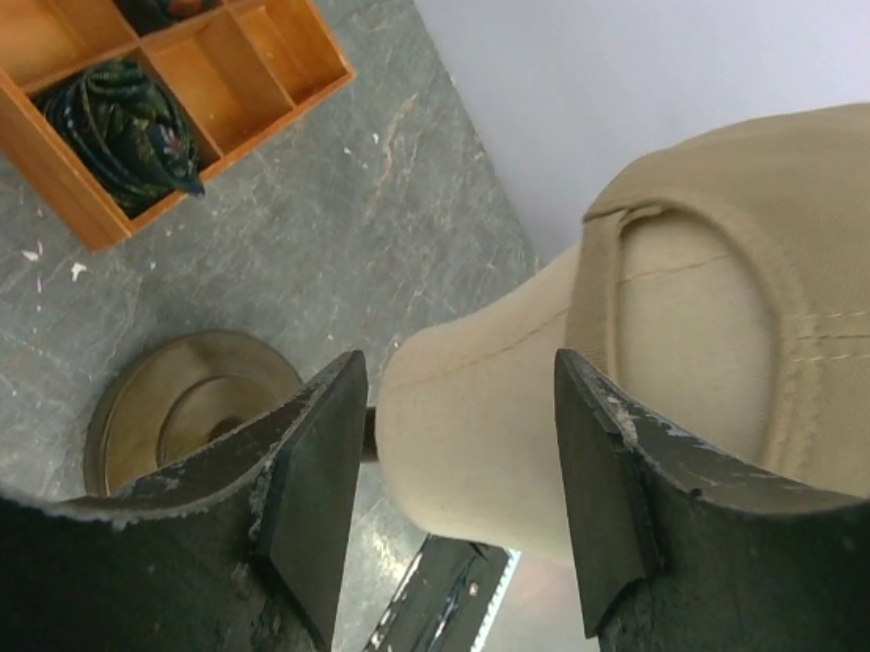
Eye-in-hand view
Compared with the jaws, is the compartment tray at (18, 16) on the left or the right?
Left
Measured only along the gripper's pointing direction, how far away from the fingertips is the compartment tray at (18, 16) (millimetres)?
269 mm
